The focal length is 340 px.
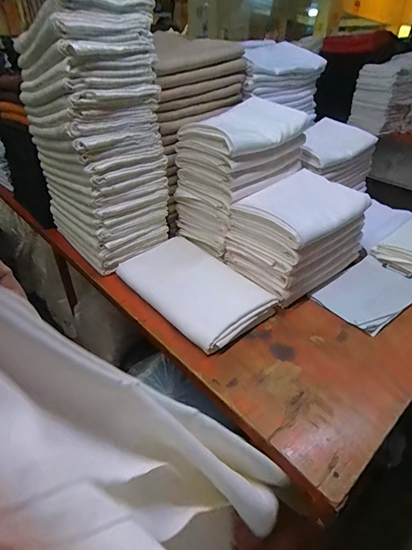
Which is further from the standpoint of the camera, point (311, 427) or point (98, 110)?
point (98, 110)

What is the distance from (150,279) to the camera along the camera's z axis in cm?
105.8

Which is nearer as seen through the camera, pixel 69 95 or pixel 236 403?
pixel 236 403

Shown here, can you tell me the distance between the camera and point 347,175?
1.366 meters

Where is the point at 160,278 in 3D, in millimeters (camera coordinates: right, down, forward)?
(-143, 11, 1062)

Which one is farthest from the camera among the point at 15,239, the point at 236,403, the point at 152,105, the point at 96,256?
the point at 15,239

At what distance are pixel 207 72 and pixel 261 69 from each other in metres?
0.236

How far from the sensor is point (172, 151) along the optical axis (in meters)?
1.122

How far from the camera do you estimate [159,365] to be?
1.376m

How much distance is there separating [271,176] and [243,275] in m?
0.336

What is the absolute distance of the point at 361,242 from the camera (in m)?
1.170

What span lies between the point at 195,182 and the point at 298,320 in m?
0.546

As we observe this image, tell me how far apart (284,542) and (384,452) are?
49.6 centimetres

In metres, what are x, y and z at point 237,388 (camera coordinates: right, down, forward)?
(0.070, 0.253, 0.759)

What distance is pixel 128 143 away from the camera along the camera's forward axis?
974 mm

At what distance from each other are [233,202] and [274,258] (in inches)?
8.62

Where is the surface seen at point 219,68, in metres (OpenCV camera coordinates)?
(0.046, -0.695, 1.142)

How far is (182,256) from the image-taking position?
1131 mm

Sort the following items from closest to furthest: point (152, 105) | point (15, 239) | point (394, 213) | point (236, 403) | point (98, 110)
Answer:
point (236, 403) → point (98, 110) → point (152, 105) → point (394, 213) → point (15, 239)

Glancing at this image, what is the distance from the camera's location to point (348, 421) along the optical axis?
2.276 ft

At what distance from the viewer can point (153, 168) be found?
1055mm

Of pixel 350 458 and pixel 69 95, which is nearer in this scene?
pixel 350 458

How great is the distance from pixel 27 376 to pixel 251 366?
0.607 meters
